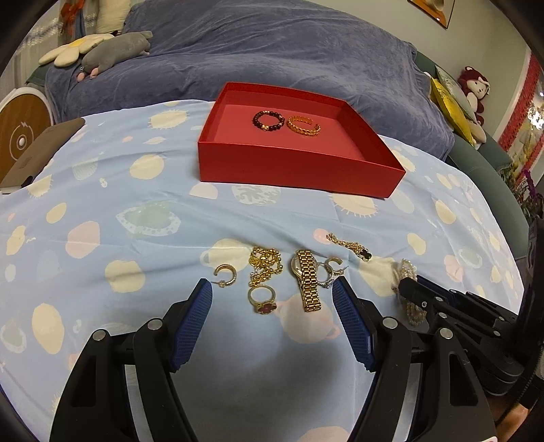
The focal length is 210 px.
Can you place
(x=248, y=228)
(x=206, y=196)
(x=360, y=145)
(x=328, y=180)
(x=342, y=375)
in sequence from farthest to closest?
(x=360, y=145)
(x=328, y=180)
(x=206, y=196)
(x=248, y=228)
(x=342, y=375)

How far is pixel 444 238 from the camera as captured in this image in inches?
9.56

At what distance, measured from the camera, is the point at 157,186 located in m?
0.20

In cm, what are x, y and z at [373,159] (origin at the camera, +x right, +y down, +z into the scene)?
(15.3, -10.5, 28.4)

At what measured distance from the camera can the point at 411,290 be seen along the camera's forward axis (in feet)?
0.50

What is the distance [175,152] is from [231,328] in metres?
0.22

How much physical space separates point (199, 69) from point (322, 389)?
93.0 centimetres

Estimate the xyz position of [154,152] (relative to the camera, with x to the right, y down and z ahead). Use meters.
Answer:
(-0.154, -0.099, 0.230)

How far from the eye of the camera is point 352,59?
0.87 m

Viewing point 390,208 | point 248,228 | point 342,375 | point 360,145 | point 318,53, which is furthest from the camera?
point 318,53

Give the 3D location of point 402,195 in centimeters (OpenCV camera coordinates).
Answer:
(19.9, -5.1, 27.9)

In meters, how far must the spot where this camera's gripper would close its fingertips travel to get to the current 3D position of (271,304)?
0.03

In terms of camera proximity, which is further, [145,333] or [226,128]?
[226,128]

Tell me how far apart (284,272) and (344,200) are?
0.400 ft

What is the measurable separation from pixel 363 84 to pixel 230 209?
3.376 feet

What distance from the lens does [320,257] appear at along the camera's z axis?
7.25 inches

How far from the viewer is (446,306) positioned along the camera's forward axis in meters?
0.11

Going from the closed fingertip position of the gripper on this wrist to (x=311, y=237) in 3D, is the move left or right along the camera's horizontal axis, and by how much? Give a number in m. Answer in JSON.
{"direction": "right", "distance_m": 0.036}

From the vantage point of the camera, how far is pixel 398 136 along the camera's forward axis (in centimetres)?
80.2

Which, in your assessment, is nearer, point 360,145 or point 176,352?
point 176,352

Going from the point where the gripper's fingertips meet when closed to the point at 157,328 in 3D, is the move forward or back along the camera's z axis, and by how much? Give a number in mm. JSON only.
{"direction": "back", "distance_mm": 63}

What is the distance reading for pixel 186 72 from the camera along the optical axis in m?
0.59

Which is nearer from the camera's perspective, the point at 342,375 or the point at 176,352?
the point at 176,352

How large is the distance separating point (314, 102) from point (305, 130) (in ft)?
0.35

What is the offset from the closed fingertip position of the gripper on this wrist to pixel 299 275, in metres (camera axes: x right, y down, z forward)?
(0.021, 0.003, 0.033)

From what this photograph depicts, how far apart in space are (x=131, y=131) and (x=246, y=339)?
0.34m

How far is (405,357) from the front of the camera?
5.2 centimetres
